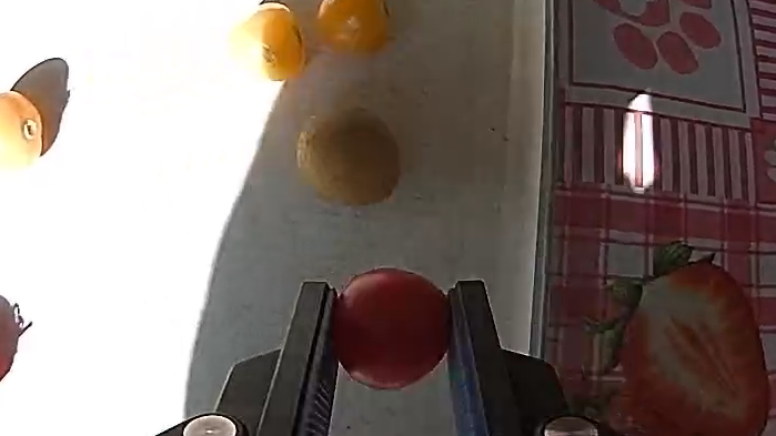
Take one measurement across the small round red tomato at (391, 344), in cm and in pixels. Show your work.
True size ~ 2.2 cm
Edges: (391, 267), (391, 388)
Size in pixels = 388 - 267 = 121 px
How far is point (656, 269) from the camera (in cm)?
18.5
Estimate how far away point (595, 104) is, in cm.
20.0
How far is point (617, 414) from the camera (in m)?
0.17
